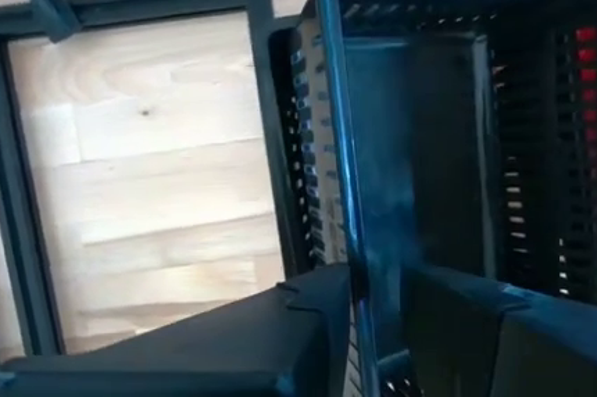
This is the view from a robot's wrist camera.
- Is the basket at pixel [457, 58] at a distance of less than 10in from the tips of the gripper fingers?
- yes
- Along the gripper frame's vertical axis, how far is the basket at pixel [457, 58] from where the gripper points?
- up 2.0in
